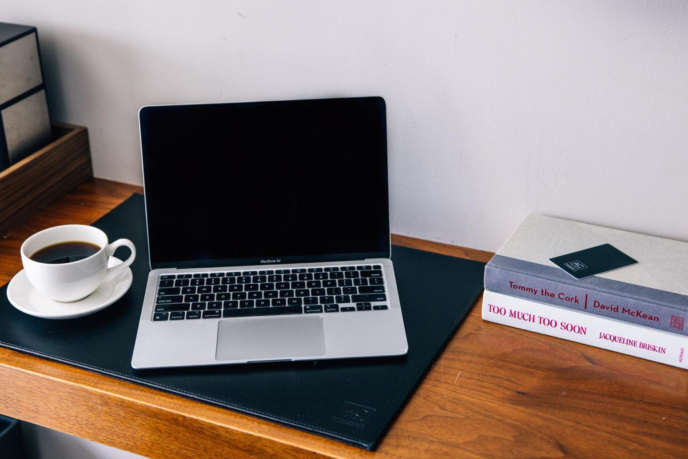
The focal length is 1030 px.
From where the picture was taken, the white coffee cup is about 115 cm away.
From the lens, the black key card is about 117 cm away.
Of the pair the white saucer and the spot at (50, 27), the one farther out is the spot at (50, 27).
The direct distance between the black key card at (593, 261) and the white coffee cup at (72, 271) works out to 58 cm.
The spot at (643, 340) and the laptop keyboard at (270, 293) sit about 42 cm from each other.
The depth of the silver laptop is 124 cm.
